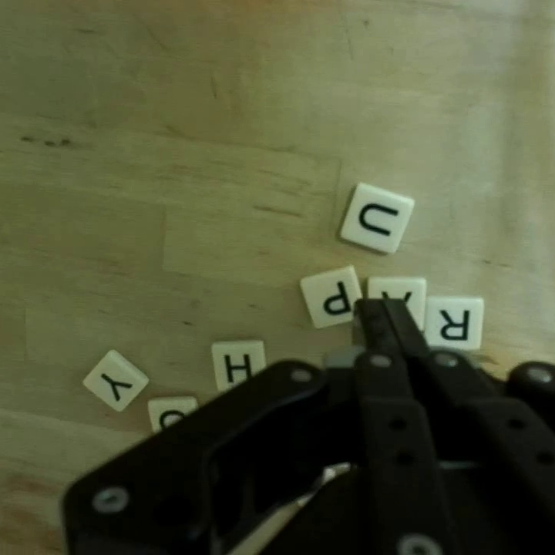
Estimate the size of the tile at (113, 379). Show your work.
Real span ~ 1.9 cm
Opposite edges: (96, 364), (134, 397)
Apparent span = sqrt((134 - 96)**2 + (397 - 364)**2) = 50 px
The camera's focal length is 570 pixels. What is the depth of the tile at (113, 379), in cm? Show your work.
Depth = focal length * real span / apparent span = 570 * 1.9 / 50 = 21.7 cm
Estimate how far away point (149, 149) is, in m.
0.185
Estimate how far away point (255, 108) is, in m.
0.176
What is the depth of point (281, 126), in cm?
17.7
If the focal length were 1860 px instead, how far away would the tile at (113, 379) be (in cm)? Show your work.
Depth = focal length * real span / apparent span = 1860 * 1.9 / 50 = 70.7 cm
